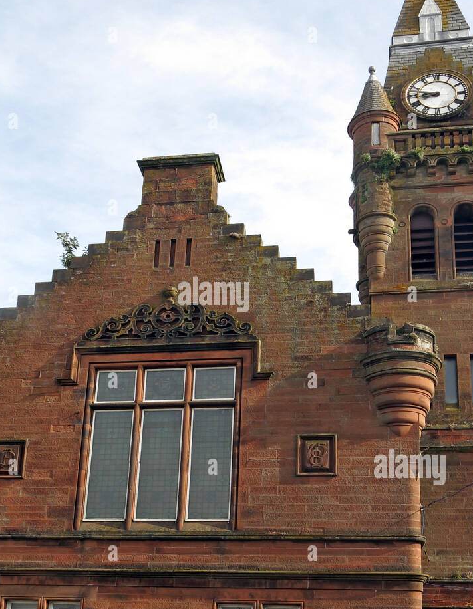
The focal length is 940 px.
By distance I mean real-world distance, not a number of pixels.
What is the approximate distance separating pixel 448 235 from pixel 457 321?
10.2 feet

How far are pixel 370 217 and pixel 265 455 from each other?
540 inches

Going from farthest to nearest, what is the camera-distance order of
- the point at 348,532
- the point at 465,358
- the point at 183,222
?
the point at 465,358
the point at 183,222
the point at 348,532

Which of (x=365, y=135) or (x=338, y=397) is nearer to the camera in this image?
(x=338, y=397)

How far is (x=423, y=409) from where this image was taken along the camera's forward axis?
57.1 feet

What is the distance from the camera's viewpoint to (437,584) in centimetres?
2377

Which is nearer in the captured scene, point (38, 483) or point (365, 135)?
point (38, 483)

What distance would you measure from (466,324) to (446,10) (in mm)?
14519

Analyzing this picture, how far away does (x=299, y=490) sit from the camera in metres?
17.0

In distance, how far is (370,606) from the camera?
16010 millimetres

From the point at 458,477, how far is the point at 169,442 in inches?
410

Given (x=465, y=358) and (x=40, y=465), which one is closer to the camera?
(x=40, y=465)

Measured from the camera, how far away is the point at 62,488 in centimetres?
1779

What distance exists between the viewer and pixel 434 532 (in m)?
24.5

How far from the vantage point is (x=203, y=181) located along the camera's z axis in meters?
20.3

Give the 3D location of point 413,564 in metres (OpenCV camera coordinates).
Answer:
(3.06, 4.49, 16.20)

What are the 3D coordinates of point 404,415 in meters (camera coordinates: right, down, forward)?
(3.06, 2.02, 17.10)

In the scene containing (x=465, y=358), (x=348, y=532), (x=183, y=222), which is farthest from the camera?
(x=465, y=358)

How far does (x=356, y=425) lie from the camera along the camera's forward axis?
681 inches

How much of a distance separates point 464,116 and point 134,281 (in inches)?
678

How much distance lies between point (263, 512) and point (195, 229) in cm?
624

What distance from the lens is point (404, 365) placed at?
17.2 meters

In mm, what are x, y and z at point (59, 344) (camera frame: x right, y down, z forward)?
(-3623, 824, 19106)
